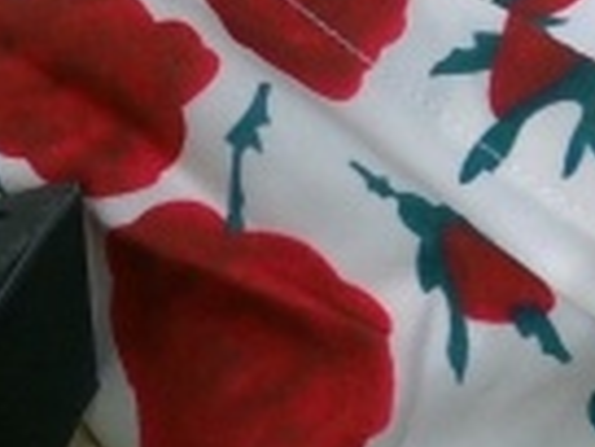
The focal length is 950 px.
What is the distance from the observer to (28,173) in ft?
0.325

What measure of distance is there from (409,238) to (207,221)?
21 millimetres

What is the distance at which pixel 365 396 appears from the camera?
9.2 cm

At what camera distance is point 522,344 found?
0.093 meters

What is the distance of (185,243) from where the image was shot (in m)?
0.097

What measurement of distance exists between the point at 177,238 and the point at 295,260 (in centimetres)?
1.2

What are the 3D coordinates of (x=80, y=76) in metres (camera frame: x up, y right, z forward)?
(0.016, -0.024, 0.104)

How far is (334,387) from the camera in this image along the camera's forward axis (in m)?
0.092

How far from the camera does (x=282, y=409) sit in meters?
0.092

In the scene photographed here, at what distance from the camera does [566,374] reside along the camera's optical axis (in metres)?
0.092

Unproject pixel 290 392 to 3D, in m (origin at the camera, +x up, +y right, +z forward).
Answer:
(-0.016, -0.001, 0.092)

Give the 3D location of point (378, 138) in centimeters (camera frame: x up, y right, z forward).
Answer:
(0.9, 0.9, 10.2)

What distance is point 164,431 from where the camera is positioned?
3.59 inches

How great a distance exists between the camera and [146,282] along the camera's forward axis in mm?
96
